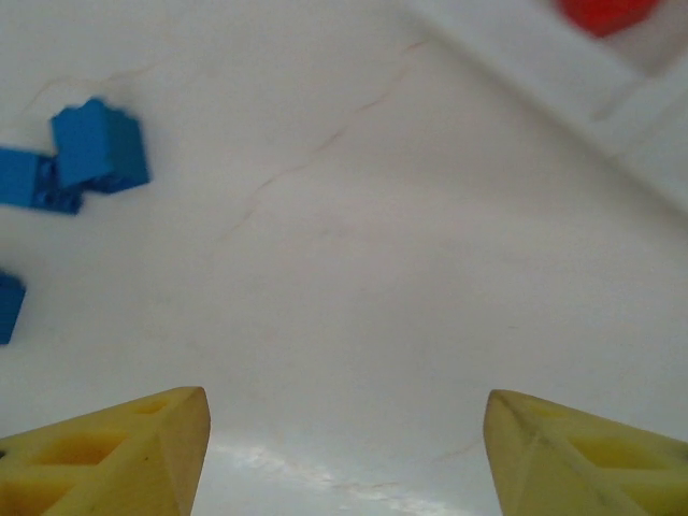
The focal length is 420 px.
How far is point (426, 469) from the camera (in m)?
0.205
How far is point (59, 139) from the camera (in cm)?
21.9
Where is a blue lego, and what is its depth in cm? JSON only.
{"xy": [99, 140], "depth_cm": 21.3}
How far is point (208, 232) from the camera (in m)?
0.233
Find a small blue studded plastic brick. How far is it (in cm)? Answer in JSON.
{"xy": [29, 185], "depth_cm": 22.3}
